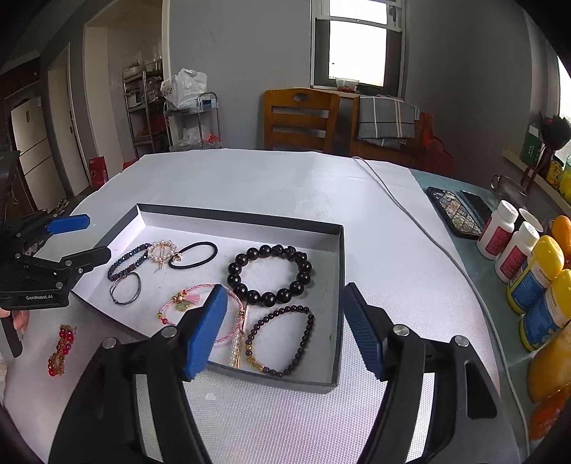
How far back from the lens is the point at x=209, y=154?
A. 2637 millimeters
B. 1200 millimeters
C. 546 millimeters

C

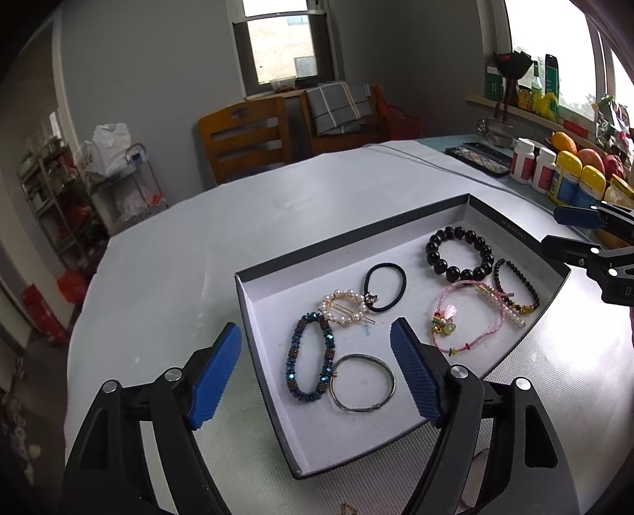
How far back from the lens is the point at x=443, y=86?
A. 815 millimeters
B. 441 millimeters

A

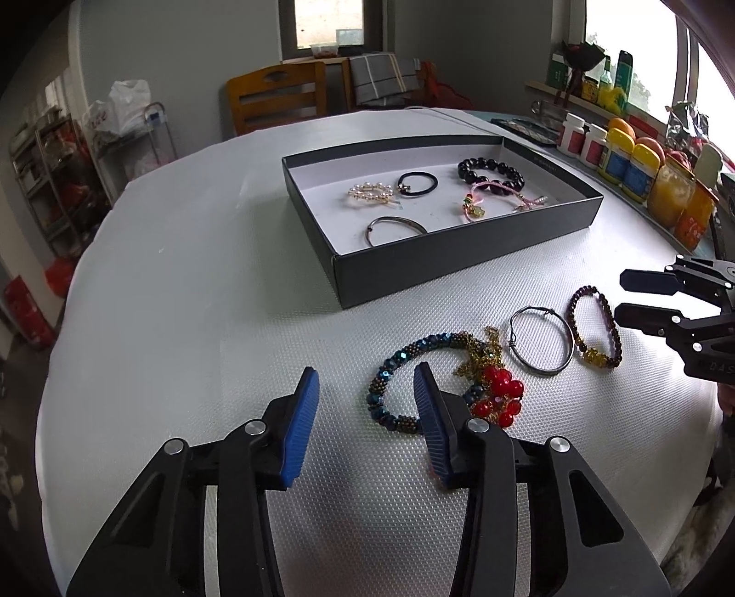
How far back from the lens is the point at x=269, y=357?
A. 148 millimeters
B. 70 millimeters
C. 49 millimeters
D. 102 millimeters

A

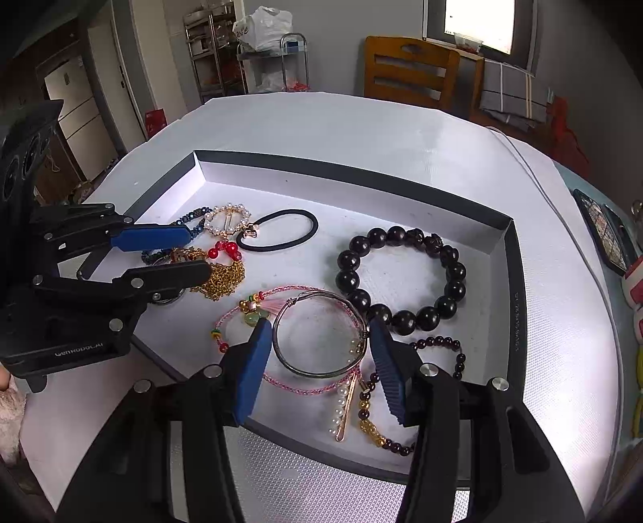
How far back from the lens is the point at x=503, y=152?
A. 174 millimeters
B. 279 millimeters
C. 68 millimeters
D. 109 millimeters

B

